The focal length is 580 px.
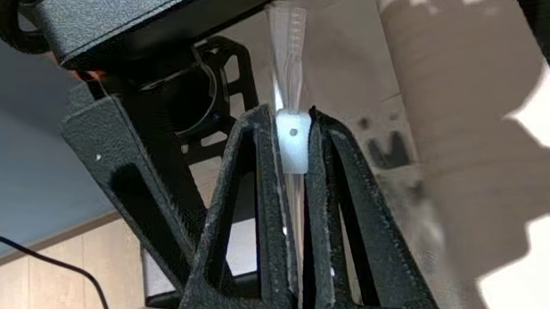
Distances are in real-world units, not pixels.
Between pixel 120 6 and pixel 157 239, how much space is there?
0.185 feet

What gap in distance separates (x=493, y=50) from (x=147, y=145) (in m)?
0.293

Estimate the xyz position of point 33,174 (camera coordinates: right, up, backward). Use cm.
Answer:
(-57.4, -4.6, -131.4)

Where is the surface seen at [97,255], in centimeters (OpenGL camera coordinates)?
(-50.9, -28.5, -159.6)

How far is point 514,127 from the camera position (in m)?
0.344

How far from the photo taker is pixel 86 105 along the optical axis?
0.130 m

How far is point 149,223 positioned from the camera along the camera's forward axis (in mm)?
138

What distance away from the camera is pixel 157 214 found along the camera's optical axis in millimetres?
138

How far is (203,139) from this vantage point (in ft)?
2.126

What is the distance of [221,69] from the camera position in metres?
0.658

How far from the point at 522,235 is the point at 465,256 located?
0.032m

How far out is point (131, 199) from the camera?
136 millimetres

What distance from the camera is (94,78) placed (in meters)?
0.130

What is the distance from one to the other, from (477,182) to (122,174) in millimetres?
259

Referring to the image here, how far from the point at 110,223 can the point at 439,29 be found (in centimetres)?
137.9

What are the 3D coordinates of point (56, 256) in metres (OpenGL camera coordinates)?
(-0.660, -0.304, -1.676)

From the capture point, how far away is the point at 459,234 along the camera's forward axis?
337 millimetres
